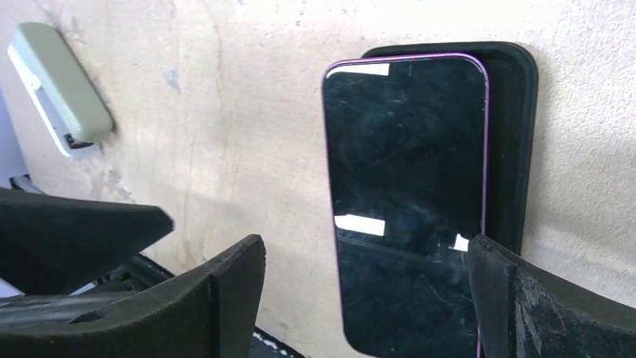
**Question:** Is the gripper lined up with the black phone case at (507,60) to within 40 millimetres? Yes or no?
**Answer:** No

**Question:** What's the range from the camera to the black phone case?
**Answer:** About 139 millimetres

